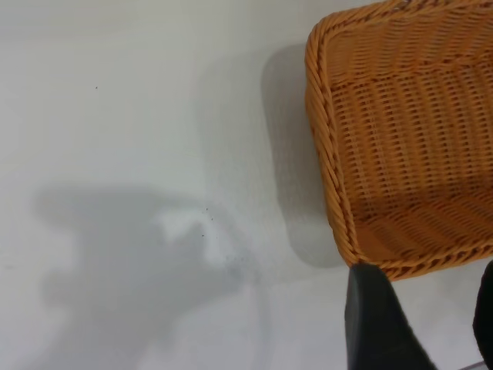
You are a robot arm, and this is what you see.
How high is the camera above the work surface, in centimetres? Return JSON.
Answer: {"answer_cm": 40}
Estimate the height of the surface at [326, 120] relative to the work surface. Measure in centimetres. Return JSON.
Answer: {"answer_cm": 9}
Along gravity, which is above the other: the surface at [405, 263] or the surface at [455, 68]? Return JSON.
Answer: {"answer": "surface at [405, 263]"}
